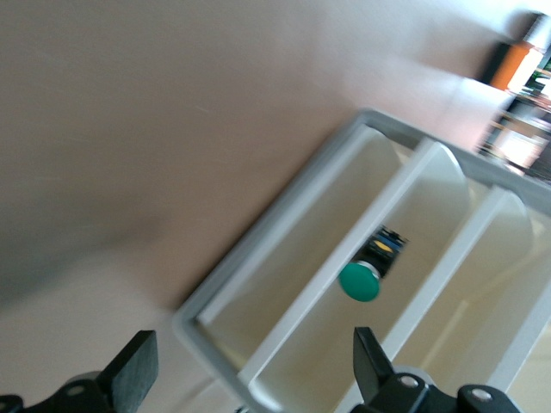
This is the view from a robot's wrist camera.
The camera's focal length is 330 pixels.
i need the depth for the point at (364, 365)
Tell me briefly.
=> Looking through the camera, the point at (364, 365) is about 0.129 m away.
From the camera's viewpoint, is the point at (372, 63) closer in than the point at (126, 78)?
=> No.
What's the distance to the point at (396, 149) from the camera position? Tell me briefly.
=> Measured from the camera, the point at (396, 149) is 0.330 m away.
